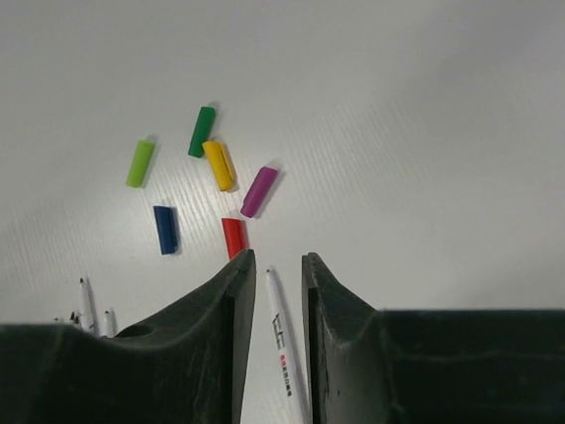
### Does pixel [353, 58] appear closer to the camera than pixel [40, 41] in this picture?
Yes.

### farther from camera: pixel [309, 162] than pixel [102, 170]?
No.

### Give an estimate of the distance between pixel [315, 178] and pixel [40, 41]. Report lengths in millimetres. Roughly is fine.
Approx. 319 mm.

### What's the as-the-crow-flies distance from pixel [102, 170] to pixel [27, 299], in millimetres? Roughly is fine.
Approx. 151 mm.

